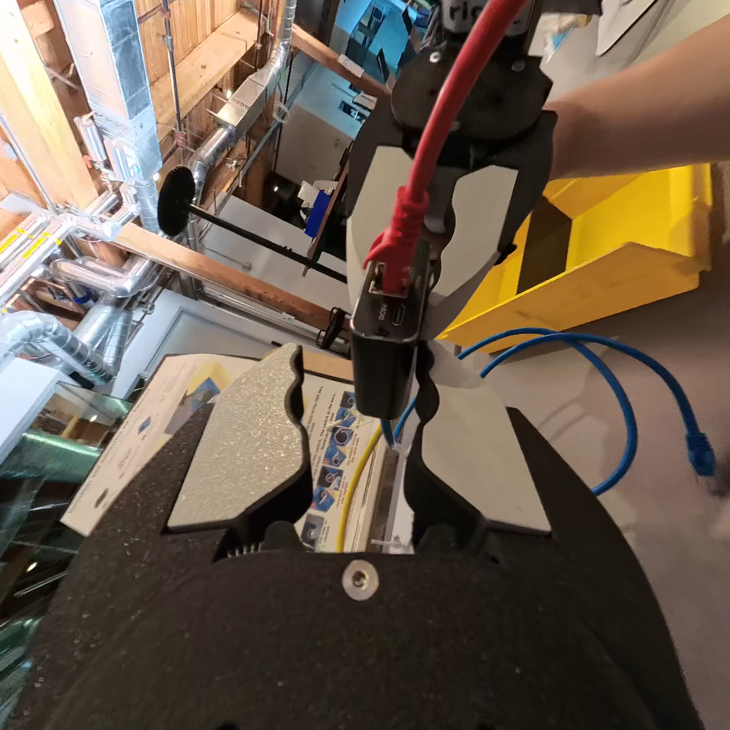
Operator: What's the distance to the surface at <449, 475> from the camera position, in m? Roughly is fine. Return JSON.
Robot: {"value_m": 0.07}
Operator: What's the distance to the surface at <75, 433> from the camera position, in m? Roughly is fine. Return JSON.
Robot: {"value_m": 4.30}
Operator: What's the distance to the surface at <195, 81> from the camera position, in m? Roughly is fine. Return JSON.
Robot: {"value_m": 3.73}
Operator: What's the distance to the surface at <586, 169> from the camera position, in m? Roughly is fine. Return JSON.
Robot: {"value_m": 0.22}
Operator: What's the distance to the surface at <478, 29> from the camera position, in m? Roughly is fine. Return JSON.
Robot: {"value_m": 0.06}
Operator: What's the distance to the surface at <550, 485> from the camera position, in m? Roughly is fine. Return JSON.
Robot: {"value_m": 0.07}
